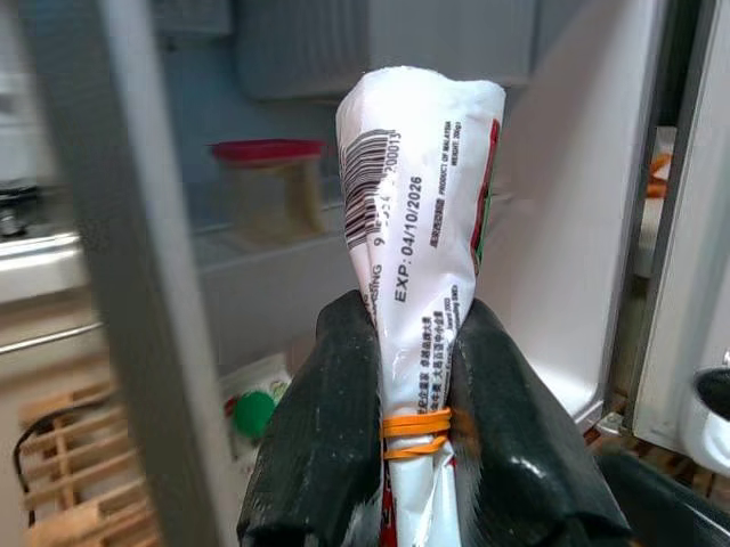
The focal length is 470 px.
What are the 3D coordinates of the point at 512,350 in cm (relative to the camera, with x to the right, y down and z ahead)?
(2.2, 1.2, 6.9)

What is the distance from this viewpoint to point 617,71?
36.1cm

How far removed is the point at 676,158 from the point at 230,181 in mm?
328

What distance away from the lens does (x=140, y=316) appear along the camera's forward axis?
15.7 centimetres

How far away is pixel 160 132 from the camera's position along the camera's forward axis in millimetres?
141

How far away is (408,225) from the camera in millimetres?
77

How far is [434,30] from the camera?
12.58 inches

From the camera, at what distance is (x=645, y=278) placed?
0.39m

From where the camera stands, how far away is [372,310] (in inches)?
2.99

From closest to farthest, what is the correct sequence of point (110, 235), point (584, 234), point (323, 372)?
1. point (323, 372)
2. point (110, 235)
3. point (584, 234)

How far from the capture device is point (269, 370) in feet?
1.03

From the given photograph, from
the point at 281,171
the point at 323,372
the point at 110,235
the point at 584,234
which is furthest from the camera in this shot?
the point at 584,234

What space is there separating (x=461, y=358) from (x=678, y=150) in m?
0.37

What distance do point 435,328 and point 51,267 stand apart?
0.54 metres

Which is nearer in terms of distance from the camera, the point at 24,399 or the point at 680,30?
the point at 680,30

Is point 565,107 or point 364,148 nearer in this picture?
point 364,148

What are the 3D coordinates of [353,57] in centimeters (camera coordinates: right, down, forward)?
(-1.1, -14.6, 31.4)

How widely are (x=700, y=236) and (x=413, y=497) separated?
0.37 meters

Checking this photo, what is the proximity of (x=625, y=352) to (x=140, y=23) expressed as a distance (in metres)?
0.43

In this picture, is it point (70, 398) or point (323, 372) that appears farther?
point (70, 398)

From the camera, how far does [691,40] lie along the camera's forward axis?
1.077 feet

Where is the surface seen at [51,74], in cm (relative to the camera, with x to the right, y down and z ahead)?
(-8.7, -5.4, 12.5)

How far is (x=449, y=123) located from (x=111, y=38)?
0.11 metres
